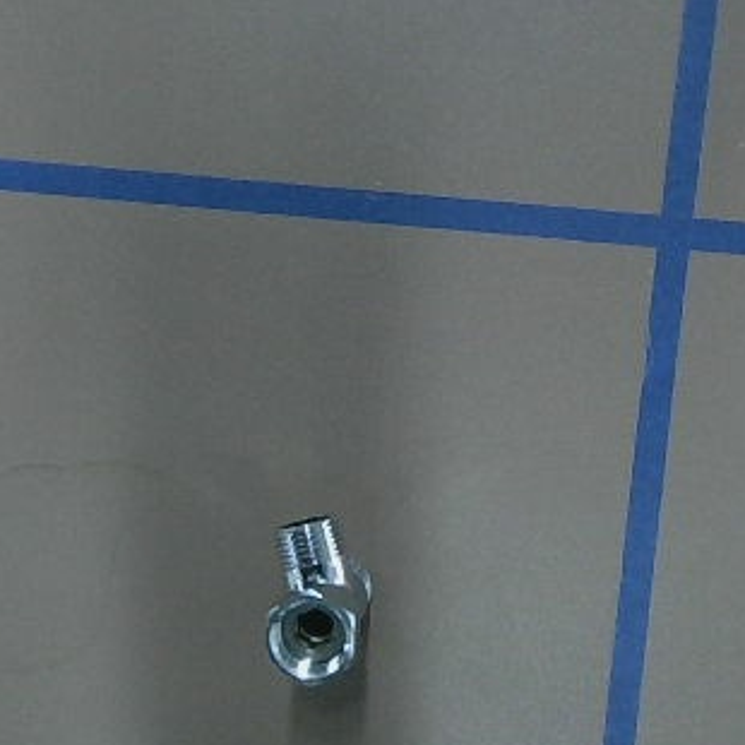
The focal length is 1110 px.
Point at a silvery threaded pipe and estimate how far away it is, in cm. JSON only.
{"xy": [318, 623], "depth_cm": 32.3}
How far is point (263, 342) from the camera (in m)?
0.35
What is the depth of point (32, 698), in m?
0.37
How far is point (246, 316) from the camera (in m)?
0.35
